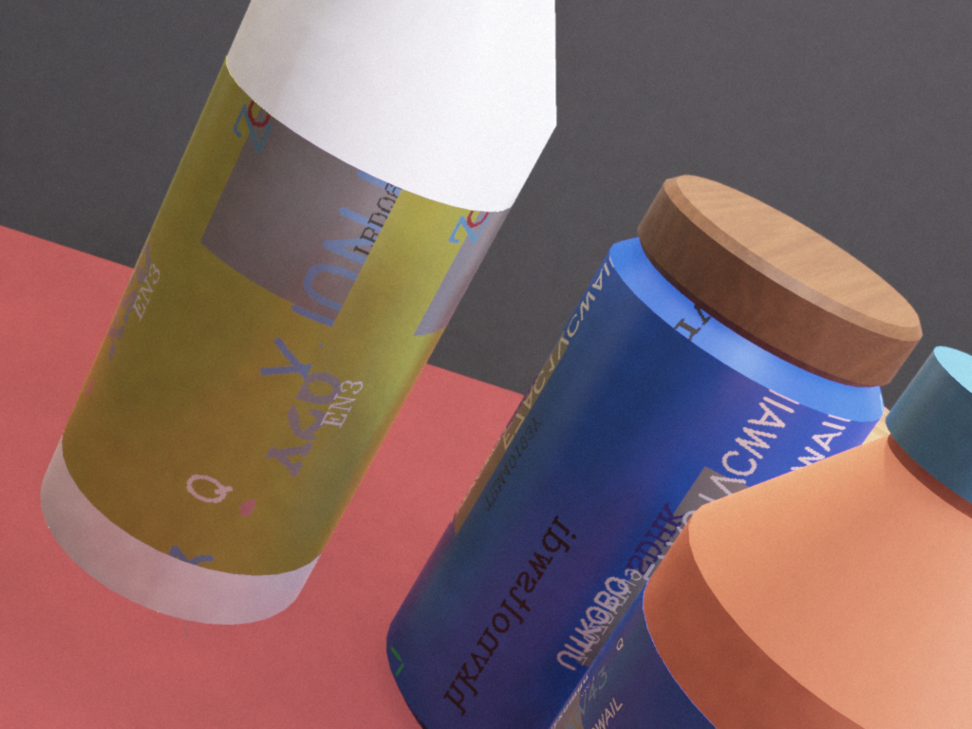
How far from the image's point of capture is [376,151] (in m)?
0.252

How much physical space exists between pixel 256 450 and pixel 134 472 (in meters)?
0.028

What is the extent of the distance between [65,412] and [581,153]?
1.594ft

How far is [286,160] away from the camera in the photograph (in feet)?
0.839

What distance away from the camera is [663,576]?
214 millimetres

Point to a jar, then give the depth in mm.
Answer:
[642, 441], 263 mm

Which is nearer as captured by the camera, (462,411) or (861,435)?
(861,435)

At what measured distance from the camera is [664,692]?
202 millimetres

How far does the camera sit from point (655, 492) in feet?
0.867

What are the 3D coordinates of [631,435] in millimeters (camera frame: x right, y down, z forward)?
(29, 14, 264)

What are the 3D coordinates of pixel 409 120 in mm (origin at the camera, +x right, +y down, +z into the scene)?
(-14, -46, 250)

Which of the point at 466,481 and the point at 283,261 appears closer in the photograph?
the point at 283,261

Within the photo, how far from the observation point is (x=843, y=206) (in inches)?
33.46

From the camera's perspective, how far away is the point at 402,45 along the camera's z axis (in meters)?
0.247

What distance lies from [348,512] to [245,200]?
13.2 centimetres

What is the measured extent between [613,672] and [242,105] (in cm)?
13.0

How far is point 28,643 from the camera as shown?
26.8 centimetres

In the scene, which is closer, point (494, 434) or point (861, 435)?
point (861, 435)
